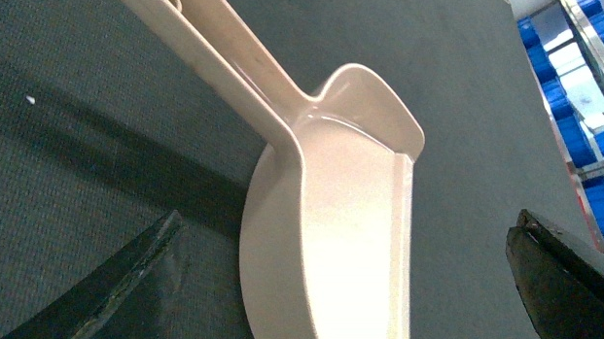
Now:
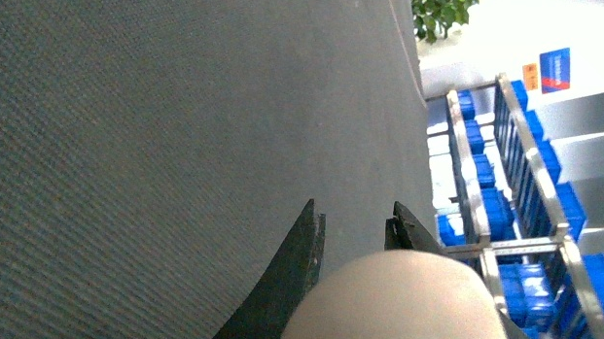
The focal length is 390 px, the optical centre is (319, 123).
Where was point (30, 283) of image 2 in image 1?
[117, 39]
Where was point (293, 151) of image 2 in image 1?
[304, 13]
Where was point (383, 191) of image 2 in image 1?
[438, 62]
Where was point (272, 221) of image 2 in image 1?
[288, 51]
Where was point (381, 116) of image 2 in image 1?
[427, 4]
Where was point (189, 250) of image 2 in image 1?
hidden
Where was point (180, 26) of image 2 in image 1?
out of view
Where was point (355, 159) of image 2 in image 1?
[388, 31]
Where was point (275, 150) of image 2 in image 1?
[283, 9]
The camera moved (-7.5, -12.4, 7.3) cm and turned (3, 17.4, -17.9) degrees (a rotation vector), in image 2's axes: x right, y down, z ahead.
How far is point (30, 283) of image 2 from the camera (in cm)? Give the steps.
Match in image 1: (117, 39)
Lens distortion: small
Corrected for the turn = (117, 39) rotated by (-3, -17.4, 17.9) degrees = (-15, -48)
Disparity in y = -48 − 283 = -331 px
Pixels from centre = -48 − 123 = -171 px
Depth = (focal length × move down − pixels from centre × move ahead) ÷ disparity = (390 × (-12.4) − (-171) × 7.3) ÷ (-331) = (-4836 − (-1248.3)) ÷ (-331) = -3587.7 ÷ (-331) = 10.8 cm
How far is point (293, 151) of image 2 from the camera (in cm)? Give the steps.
Match in image 1: (304, 13)
Lens distortion: small
Corrected for the turn = (304, 13) rotated by (-3, -17.4, 17.9) degrees = (217, 12)
Disparity in y = 12 − 151 = -139 px
Pixels from centre = 12 − 123 = -111 px
Depth = (focal length × move down − pixels from centre × move ahead) ÷ disparity = (390 × (-12.4) − (-111) × 7.3) ÷ (-139) = (-4836 − (-810.3)) ÷ (-139) = -4025.7 ÷ (-139) = 29.0 cm
